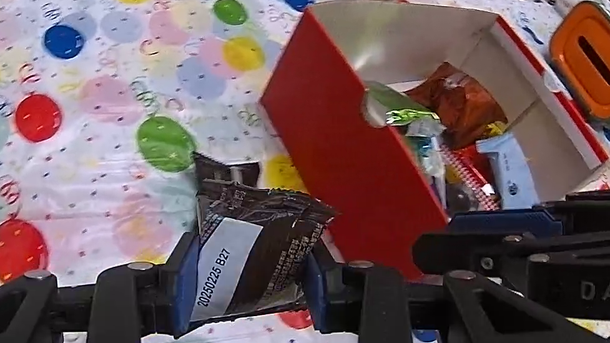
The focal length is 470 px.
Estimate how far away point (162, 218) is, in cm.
31.6
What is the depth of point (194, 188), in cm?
33.9
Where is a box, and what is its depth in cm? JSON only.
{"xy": [356, 165], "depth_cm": 31.3}
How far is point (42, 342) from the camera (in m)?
0.073
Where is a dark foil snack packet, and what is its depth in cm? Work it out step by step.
Position in the image: (256, 235)
Edges: (261, 309), (268, 189)
Size in the image = √((268 − 261)² + (309 − 189)²) = 120 px
Physical size ≈ 3.5 cm
Depth = focal length × physical size / size in the image = 470 × 3.5 / 120 = 13.7 cm
